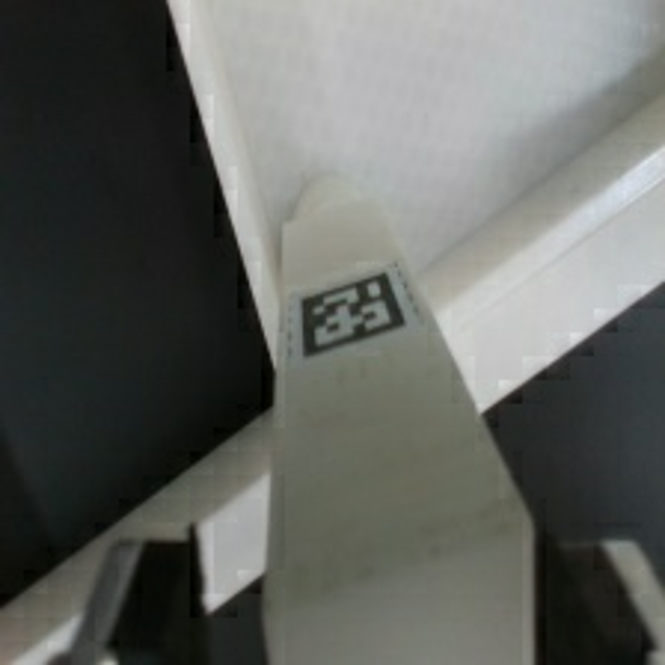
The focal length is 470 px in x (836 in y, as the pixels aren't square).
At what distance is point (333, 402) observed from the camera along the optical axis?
79 mm

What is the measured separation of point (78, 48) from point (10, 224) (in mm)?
45

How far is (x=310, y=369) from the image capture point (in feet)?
0.289

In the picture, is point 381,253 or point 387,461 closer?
point 387,461

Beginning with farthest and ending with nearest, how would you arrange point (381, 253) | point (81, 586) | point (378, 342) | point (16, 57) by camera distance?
point (81, 586), point (16, 57), point (381, 253), point (378, 342)

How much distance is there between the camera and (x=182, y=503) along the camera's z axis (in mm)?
181

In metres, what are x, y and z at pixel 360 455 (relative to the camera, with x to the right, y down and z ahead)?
(0.003, 0.011, 0.068)

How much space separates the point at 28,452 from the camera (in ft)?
0.610

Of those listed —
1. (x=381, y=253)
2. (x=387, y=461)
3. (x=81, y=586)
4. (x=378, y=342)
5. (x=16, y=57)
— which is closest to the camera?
(x=387, y=461)

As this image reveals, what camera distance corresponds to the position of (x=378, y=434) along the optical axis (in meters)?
0.071

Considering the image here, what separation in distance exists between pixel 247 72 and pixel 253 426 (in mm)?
77

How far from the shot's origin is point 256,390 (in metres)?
0.190

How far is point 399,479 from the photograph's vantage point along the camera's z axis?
64 millimetres

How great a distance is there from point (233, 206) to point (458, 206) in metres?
0.086

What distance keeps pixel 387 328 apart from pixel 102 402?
13.9 centimetres

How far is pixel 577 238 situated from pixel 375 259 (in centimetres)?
8.4

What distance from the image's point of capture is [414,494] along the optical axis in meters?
0.061

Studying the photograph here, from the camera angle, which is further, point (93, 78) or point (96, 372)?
point (96, 372)

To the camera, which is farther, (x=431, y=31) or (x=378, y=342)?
(x=431, y=31)

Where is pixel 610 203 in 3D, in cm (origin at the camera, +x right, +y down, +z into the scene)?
(9.1, -2.3, 15.8)

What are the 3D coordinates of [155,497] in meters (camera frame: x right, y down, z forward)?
(-0.075, 0.039, 0.193)

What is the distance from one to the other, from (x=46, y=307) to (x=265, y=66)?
97 millimetres

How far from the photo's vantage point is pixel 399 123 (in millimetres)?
172
